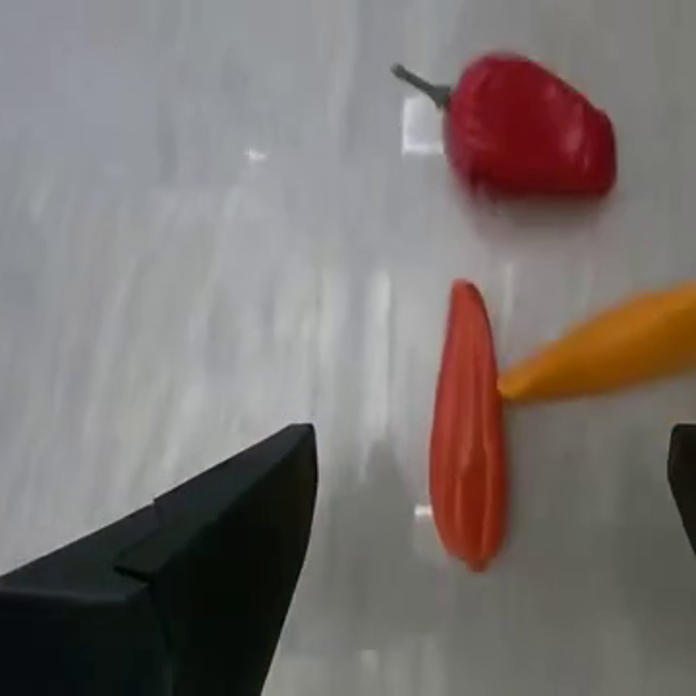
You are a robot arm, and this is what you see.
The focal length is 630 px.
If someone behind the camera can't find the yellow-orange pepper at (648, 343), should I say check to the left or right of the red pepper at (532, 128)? right
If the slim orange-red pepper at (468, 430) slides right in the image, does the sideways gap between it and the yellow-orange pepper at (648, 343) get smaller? yes
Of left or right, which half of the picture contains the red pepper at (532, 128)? right
